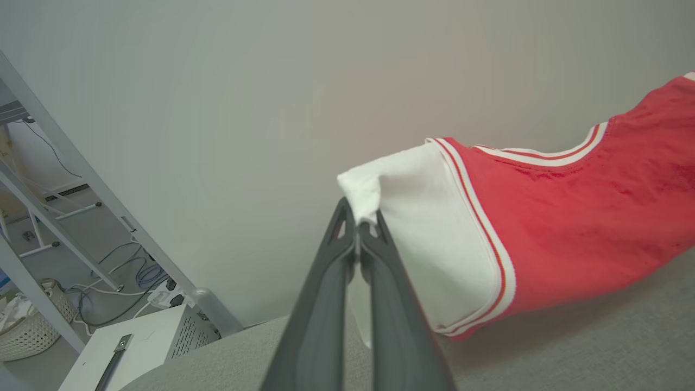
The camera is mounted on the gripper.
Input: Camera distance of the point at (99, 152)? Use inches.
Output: roughly 14.9 in
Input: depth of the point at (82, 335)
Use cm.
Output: roughly 82.6 cm
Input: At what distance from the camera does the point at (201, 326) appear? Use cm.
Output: roughly 64.7 cm
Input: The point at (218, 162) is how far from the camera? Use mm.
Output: roughly 408 mm
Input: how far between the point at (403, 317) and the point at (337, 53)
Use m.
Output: roughly 0.358 m
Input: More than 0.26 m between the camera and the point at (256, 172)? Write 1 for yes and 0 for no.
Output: 1
